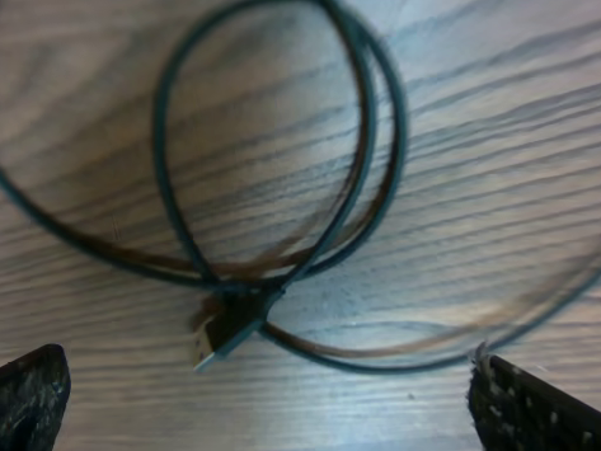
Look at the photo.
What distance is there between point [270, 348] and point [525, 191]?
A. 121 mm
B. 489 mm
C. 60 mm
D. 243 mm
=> A
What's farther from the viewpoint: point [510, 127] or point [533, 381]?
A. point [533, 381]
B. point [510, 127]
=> B
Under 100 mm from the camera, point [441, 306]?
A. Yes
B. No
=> B
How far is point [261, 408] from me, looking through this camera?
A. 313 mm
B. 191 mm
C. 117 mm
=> B
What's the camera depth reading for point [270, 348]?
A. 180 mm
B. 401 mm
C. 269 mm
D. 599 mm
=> A
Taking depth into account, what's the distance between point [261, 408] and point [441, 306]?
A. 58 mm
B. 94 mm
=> B
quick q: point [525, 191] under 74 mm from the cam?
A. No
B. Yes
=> A
